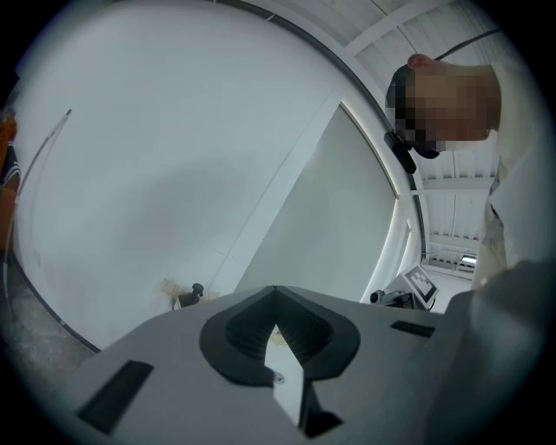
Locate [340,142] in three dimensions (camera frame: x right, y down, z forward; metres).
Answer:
(0.514, -0.644, 0.904)

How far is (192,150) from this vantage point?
38.6 centimetres

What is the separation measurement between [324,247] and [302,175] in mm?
500

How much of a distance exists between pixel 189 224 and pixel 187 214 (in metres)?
0.04

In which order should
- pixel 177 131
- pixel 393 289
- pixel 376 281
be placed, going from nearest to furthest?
pixel 393 289
pixel 177 131
pixel 376 281

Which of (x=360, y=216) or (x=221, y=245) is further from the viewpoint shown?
(x=360, y=216)

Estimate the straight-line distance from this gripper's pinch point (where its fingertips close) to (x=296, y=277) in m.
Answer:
0.74

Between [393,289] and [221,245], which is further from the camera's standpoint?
[221,245]

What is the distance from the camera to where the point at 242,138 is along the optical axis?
0.46 m

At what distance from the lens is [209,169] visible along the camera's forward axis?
419 mm

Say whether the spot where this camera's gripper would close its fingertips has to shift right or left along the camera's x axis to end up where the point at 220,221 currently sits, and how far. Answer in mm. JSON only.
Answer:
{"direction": "left", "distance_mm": 211}

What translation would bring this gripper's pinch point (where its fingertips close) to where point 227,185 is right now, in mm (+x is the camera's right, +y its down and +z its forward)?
(-189, -188, 339)

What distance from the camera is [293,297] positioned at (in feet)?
0.28

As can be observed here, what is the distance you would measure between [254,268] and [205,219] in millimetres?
376

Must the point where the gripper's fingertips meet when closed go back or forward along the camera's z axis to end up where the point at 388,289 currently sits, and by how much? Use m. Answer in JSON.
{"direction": "forward", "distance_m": 0.044}

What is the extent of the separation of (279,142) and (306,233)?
52.5 centimetres

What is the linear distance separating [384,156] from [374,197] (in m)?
0.55

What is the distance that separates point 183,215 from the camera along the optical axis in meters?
0.39

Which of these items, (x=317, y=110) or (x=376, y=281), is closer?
(x=317, y=110)

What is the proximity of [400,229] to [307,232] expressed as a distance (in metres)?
1.48

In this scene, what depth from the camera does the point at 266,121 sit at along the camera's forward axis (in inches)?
19.42

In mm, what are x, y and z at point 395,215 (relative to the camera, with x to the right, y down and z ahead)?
(1619, -103, 1436)

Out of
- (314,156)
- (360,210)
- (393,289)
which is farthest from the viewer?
(360,210)

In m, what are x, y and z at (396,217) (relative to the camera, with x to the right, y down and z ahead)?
(1.612, -0.067, 1.415)

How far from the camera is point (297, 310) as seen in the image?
0.07 metres

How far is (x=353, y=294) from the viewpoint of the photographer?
1129 millimetres

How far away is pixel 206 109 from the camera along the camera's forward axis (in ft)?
1.26
